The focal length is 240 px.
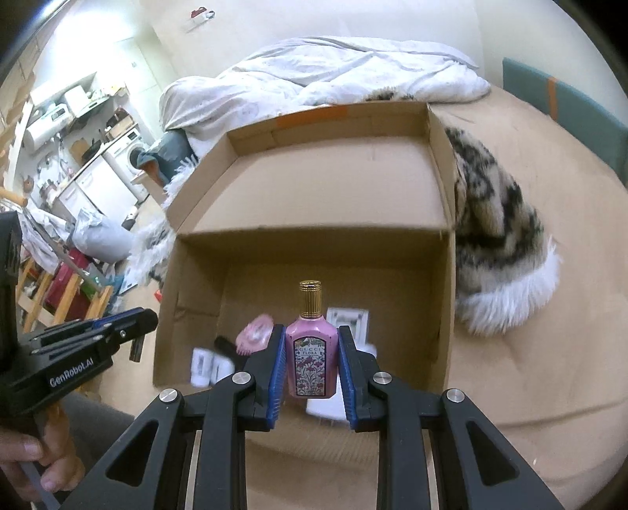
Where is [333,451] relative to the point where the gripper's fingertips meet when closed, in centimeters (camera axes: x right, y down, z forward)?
(1.6, 10.9, 2.6)

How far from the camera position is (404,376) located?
22.3 cm

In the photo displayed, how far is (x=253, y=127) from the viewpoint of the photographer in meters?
0.300

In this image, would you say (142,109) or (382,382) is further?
(142,109)

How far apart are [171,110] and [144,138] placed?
2.791 meters

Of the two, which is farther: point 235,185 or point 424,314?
point 235,185

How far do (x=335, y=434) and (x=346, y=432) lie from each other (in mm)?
13

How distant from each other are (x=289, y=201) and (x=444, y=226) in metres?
0.138

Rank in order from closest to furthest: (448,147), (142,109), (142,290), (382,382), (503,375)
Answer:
(382,382) → (448,147) → (503,375) → (142,290) → (142,109)

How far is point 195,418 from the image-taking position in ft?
0.198

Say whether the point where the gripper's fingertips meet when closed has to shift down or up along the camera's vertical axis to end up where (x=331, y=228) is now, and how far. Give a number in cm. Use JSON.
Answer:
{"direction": "up", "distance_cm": 7.1}

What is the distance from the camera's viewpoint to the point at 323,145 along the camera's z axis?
279 millimetres

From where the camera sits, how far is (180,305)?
0.846 ft

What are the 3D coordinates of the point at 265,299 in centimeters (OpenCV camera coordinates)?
(-6.0, 3.5, 30.5)

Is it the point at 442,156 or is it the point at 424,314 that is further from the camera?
the point at 424,314

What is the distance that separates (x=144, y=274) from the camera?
14.69 inches

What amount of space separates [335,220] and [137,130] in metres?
3.354

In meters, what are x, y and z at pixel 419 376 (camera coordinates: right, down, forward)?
(0.111, 0.108, 0.217)

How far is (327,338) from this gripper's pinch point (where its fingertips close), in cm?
2.4

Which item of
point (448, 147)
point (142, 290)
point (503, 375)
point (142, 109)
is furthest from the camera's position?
point (142, 109)

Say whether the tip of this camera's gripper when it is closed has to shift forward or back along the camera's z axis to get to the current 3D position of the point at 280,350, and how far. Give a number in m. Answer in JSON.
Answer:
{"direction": "back", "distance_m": 0.030}

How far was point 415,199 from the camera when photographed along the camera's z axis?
0.180m

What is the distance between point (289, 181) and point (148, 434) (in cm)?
24.4

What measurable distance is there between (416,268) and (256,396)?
22.8 cm

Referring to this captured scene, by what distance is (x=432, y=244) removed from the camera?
178 millimetres

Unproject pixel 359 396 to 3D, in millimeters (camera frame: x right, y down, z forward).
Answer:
(15, 40, 69)

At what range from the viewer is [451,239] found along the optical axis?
0.154 m
